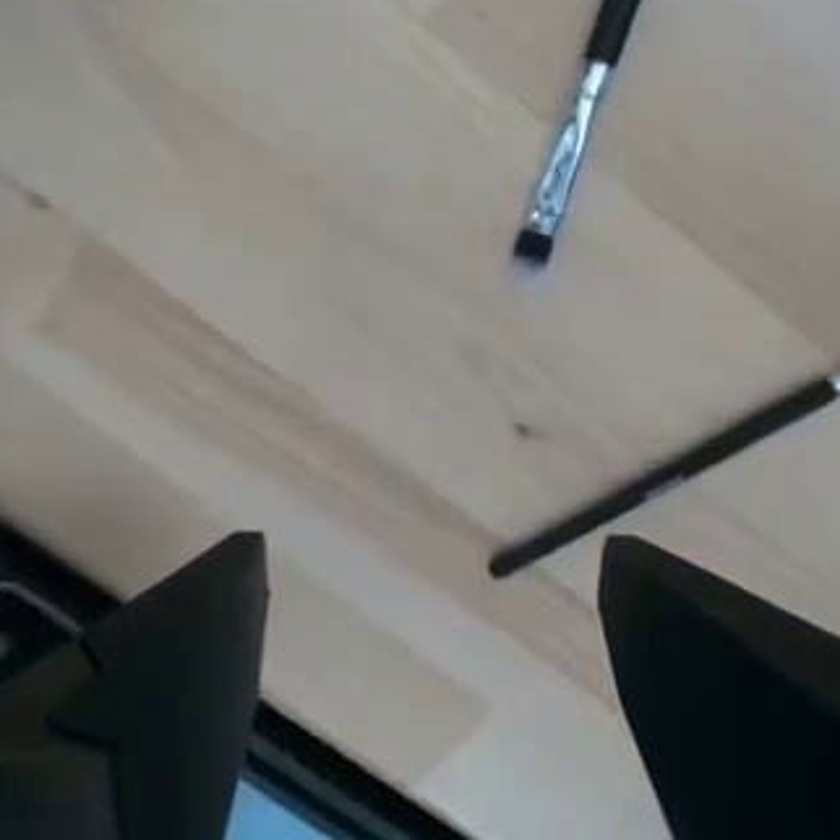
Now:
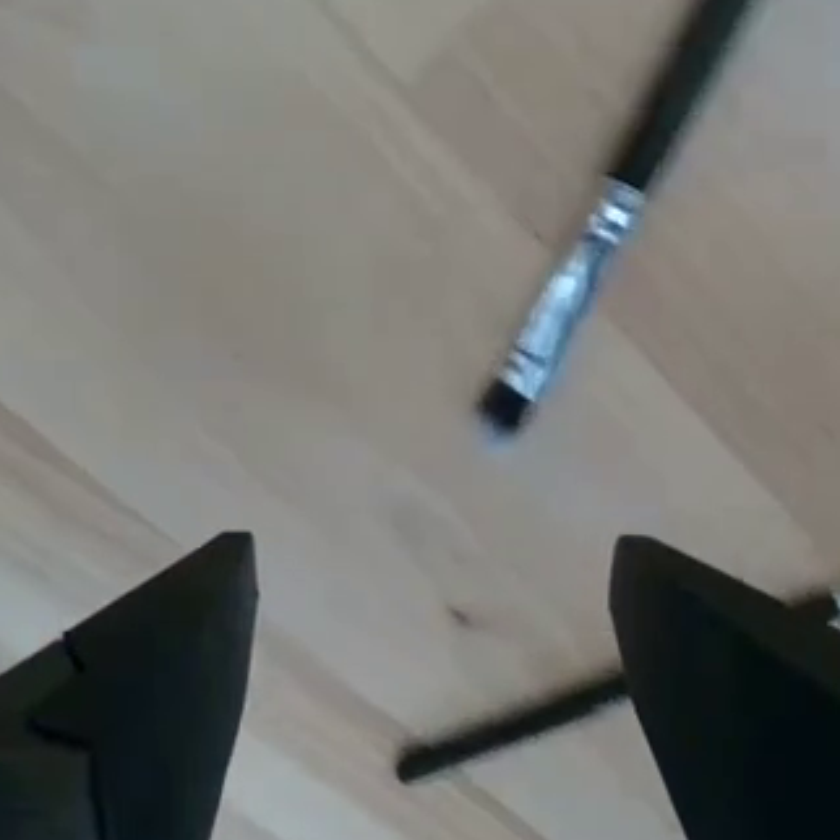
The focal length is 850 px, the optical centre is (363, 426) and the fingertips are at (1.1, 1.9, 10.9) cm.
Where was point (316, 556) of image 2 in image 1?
[408, 391]
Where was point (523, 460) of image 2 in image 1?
[552, 293]
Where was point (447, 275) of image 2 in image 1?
[476, 157]
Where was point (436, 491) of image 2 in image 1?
[490, 327]
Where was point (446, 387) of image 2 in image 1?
[486, 244]
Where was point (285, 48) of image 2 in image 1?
[342, 8]
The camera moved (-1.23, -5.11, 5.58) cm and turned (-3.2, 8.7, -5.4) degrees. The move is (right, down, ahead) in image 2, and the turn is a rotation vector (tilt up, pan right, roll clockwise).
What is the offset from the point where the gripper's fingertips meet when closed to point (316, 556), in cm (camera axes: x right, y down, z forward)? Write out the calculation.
Same point in image 1: (408, 391)
Lens distortion: small
Corrected for the turn = (408, 391) rotated by (3.2, -8.7, 5.4) degrees = (284, 341)
Shift in y = 341 − 556 = -215 px
Pixels from centre = 341 − 426 = -85 px
Depth = (focal length × move down − pixels from centre × move ahead) ÷ shift = (850 × (-5.11) − (-85) × 5.58) ÷ (-215) = (-4343.5 − (-474.3)) ÷ (-215) = -3869.2 ÷ (-215) = 18.0 cm
Right of the camera = (x − centre x) × depth ÷ focal length = (316 − 363) × 18.0 ÷ 850 = -1.0 cm
Down from the camera = (y − centre y) × depth ÷ focal length = (556 − 426) × 18.0 ÷ 850 = 2.8 cm
Offset = (right, down, depth) − fingertips = (-1.0, 2.8, 18.0) − (1.1, 1.9, 10.9) = (-2.1, 0.9, 7.1) cm
Between the fingers? no
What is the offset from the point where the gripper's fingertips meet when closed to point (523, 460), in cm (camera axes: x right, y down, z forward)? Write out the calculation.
Same point in image 1: (552, 293)
Lens distortion: small
Corrected for the turn = (552, 293) rotated by (3.2, -8.7, 5.4) degrees = (435, 260)
Shift in y = 260 − 460 = -200 px
Pixels from centre = 260 − 426 = -166 px
Depth = (focal length × move down − pixels from centre × move ahead) ÷ shift = (850 × (-5.11) − (-166) × 5.58) ÷ (-200) = (-4343.5 − (-926.28)) ÷ (-200) = -3417.22 ÷ (-200) = 17.1 cm
Right of the camera = (x − centre x) × depth ÷ focal length = (523 − 363) × 17.1 ÷ 850 = 3.2 cm
Down from the camera = (y − centre y) × depth ÷ focal length = (460 − 426) × 17.1 ÷ 850 = 0.7 cm
Offset = (right, down, depth) − fingertips = (3.2, 0.7, 17.1) − (1.1, 1.9, 10.9) = (2.1, -1.2, 6.2) cm
Between the fingers? no
